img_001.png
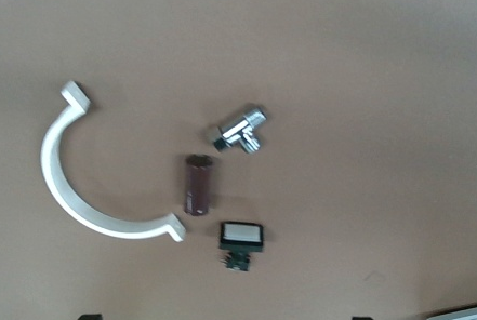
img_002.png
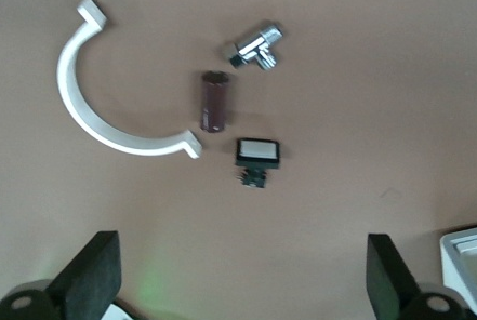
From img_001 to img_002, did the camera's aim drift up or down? down
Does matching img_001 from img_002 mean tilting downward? no
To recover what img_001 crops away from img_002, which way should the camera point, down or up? down
